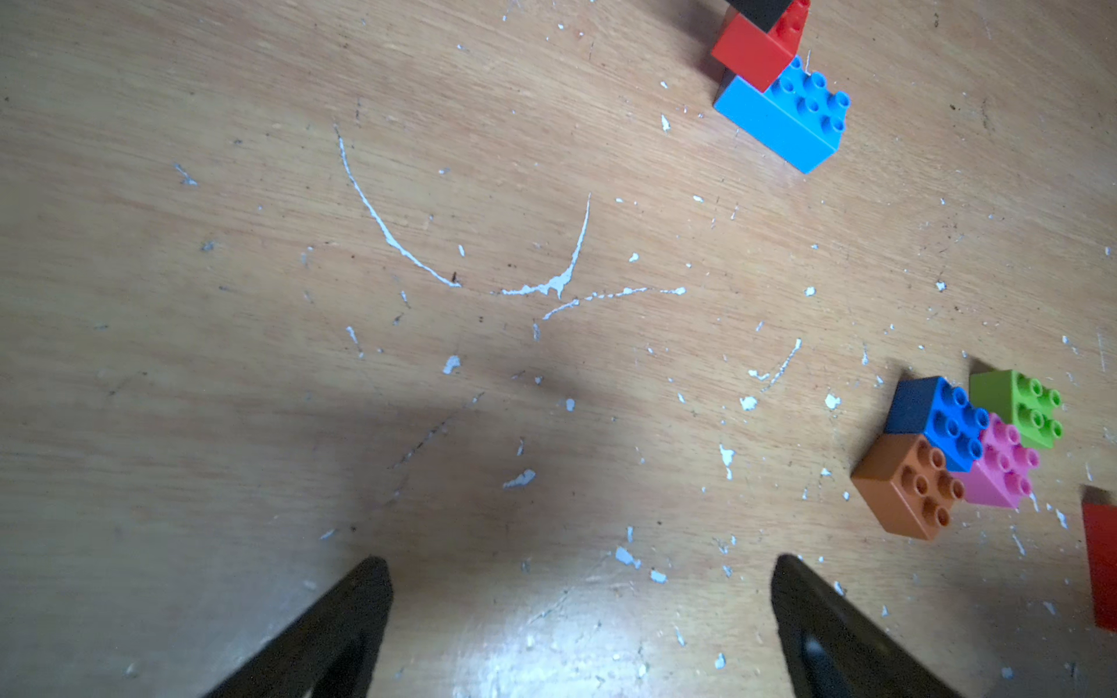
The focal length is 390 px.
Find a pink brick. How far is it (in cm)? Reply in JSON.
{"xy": [995, 481], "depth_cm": 19.0}
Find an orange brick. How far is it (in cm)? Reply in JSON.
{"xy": [909, 490], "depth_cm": 17.0}
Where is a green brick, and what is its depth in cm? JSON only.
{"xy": [1010, 394], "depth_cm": 20.8}
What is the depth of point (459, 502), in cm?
13.4
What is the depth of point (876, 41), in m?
0.260
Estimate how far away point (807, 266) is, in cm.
20.4
